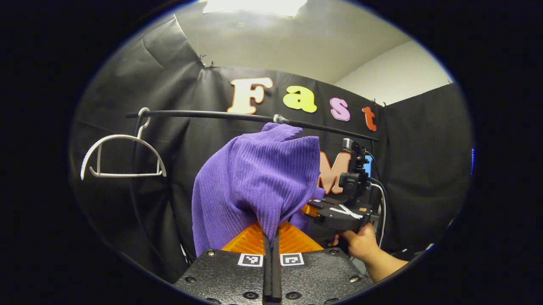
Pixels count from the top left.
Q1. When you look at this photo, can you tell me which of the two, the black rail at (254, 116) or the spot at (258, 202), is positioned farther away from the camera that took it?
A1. The black rail at (254, 116) is the more distant one.

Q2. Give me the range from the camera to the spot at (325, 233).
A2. Approximately 658 mm.

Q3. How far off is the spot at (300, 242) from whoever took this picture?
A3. Roughly 87 mm from the viewpoint.

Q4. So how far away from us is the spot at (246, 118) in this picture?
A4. It's roughly 300 mm from the lens.

